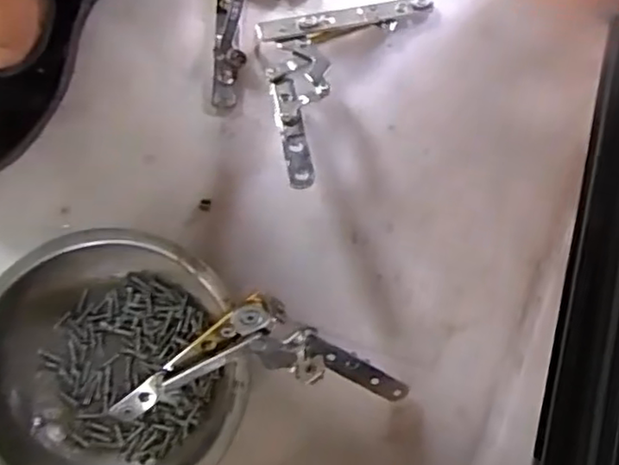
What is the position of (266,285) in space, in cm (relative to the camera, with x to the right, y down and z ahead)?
(-3.2, 3.9, 51.7)

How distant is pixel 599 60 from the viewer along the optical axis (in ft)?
1.700

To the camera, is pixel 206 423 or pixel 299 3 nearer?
pixel 206 423

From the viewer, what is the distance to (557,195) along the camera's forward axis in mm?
527

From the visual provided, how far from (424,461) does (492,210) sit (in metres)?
0.195

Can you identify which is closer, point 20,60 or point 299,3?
point 20,60

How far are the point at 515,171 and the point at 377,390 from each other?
7.94 inches

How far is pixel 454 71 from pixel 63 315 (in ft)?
1.153

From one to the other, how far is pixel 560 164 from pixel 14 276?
40.7cm

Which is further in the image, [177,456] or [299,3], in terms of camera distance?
[299,3]

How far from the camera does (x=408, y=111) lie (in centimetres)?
53.3

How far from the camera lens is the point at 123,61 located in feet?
1.832

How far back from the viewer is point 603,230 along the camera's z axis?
1.275 ft

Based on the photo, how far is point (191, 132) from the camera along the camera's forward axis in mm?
541

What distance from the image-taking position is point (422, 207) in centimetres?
53.0

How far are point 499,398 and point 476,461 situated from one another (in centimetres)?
4.9

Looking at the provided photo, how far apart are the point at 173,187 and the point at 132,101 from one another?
8.3 cm

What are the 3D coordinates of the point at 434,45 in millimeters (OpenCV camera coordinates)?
(102, -152, 538)

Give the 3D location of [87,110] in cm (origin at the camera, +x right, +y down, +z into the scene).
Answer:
(-17.5, -9.7, 54.6)

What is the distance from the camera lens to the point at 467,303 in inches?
20.51

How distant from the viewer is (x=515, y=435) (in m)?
0.508
